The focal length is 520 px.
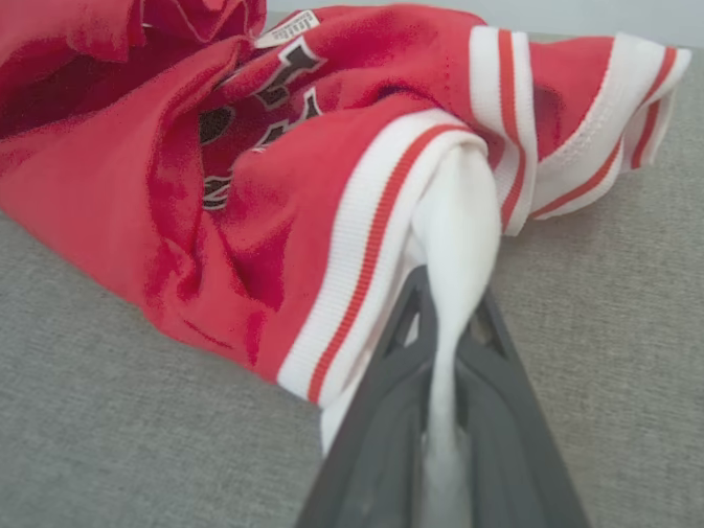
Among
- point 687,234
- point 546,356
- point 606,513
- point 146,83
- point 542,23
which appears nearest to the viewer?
point 606,513

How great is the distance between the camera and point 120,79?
20.4 centimetres

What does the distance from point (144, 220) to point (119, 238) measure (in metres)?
0.011

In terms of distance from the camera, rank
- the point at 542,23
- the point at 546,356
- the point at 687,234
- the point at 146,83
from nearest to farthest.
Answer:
the point at 546,356 → the point at 687,234 → the point at 146,83 → the point at 542,23

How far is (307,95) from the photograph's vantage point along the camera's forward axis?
0.571 ft

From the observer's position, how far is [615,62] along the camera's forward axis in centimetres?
12.6

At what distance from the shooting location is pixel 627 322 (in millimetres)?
148

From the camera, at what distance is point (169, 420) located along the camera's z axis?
0.158 meters

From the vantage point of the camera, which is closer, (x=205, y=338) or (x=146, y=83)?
(x=205, y=338)

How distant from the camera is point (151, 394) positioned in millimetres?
164

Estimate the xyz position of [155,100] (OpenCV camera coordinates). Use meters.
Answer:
(-0.061, -0.052, 0.178)

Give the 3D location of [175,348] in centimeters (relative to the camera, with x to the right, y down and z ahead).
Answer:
(-5.4, 2.6, 17.3)

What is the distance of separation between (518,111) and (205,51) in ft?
0.371

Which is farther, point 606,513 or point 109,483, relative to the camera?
point 109,483

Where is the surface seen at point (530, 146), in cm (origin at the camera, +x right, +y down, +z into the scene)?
(4.7, -3.1, 12.9)

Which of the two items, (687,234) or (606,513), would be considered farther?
(687,234)

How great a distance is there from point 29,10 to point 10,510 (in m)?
0.161

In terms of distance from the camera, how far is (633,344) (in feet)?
0.467

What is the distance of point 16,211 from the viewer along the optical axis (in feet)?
0.692

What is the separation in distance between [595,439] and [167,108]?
157 millimetres

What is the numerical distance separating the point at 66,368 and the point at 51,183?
0.064 metres

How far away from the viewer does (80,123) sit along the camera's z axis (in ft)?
0.652

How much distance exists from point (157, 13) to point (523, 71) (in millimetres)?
134
